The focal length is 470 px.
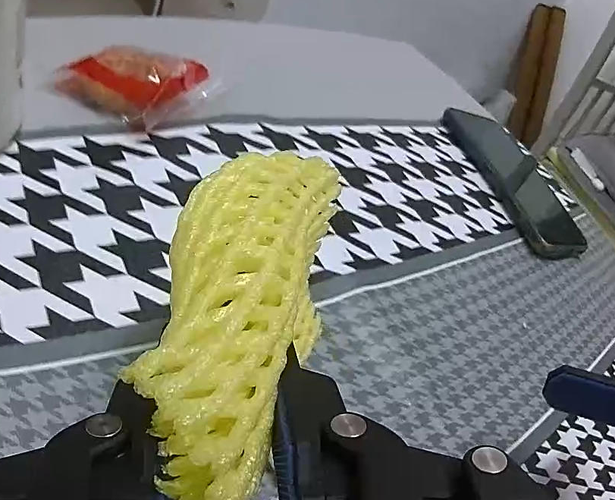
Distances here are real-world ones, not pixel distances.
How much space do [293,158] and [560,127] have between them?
53.58 inches

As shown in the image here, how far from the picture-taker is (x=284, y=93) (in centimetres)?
32.2

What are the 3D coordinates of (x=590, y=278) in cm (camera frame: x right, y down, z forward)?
(23.0, 2.6, 32.7)

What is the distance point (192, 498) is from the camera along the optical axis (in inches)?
2.66

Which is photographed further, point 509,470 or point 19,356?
point 19,356

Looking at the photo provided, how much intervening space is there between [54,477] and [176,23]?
36.9 cm

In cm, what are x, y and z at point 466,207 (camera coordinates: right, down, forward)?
(11.3, -2.8, 31.4)

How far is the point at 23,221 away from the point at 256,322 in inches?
5.43

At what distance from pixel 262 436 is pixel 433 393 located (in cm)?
13.6

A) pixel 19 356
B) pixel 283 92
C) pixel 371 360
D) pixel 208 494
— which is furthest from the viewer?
pixel 283 92

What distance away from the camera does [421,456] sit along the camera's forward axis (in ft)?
0.267

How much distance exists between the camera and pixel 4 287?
150 millimetres

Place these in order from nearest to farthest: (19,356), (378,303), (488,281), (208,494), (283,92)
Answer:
(208,494) < (19,356) < (378,303) < (488,281) < (283,92)

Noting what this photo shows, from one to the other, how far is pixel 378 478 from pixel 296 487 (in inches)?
0.54

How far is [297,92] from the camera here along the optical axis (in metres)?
0.331

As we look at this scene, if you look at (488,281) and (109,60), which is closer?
(109,60)

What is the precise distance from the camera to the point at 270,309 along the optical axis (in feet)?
0.314

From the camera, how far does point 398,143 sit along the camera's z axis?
336 mm

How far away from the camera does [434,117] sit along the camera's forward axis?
40.1cm

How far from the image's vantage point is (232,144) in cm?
25.9

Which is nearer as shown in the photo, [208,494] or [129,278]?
[208,494]

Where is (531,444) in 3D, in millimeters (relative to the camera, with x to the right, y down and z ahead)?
(114, 96, 199)

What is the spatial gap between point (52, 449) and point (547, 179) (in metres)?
0.461
